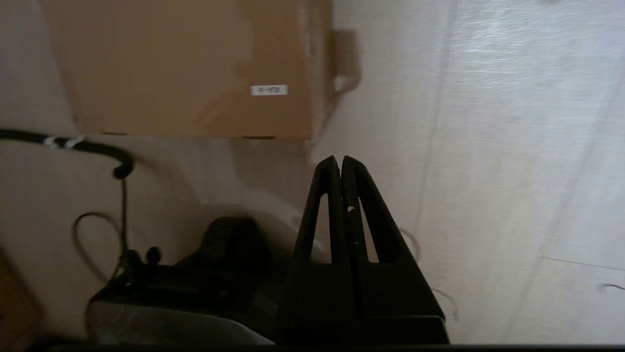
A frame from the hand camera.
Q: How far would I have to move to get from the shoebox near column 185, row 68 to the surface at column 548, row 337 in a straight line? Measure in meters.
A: 0.783
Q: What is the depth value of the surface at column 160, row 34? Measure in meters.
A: 0.349
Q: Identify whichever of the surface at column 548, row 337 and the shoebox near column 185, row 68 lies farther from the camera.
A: surface at column 548, row 337
